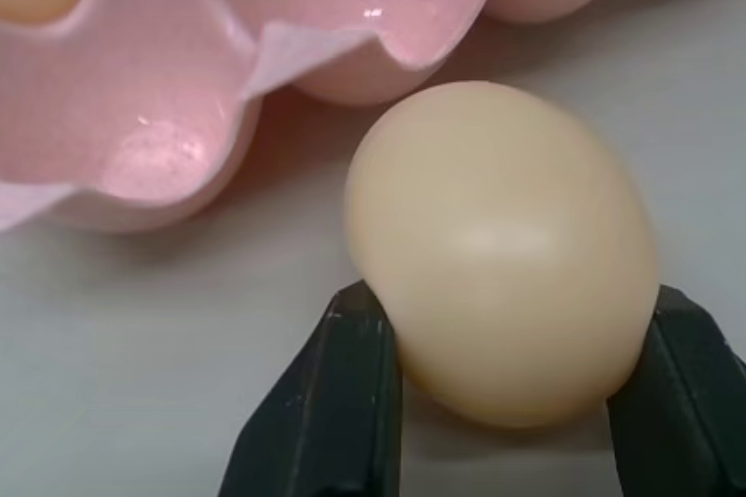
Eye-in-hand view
The distance from the camera to the egg located at column 499, row 237 is 79 mm.
To grasp the egg located at column 499, row 237, the gripper must open about 36 mm.
